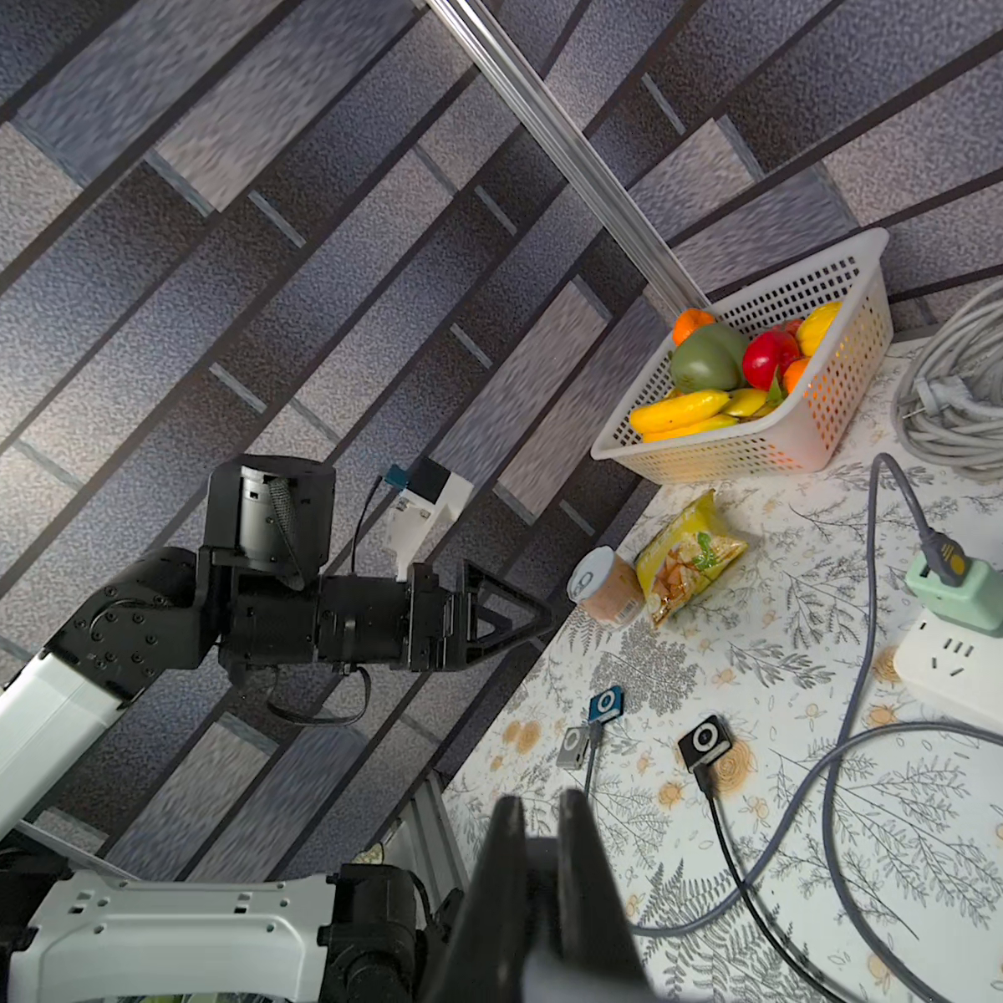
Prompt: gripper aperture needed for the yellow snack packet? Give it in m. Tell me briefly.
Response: Something like 0.079 metres.

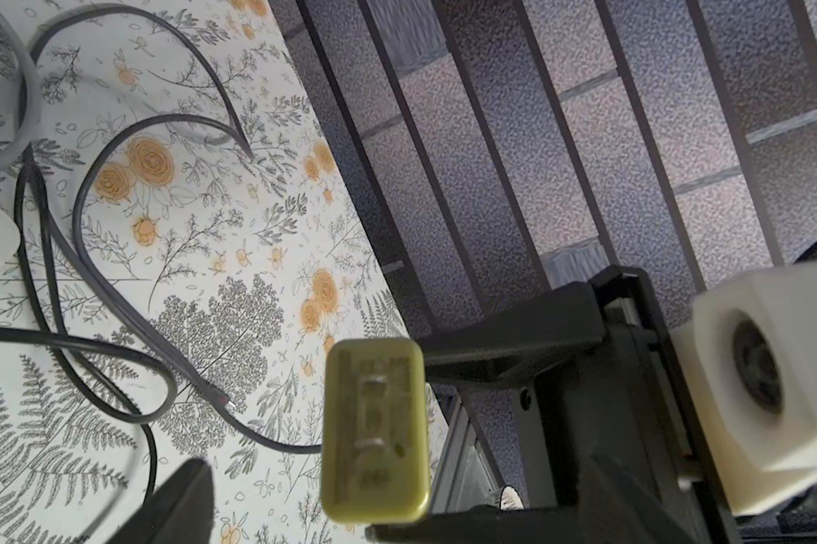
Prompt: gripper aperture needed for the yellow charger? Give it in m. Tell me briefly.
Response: Something like 0.026 metres.

